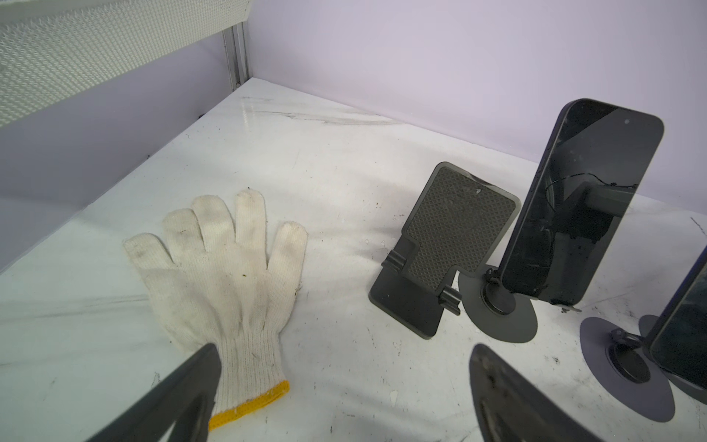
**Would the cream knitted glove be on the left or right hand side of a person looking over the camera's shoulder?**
left

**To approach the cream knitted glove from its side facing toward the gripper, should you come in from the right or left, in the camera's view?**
right

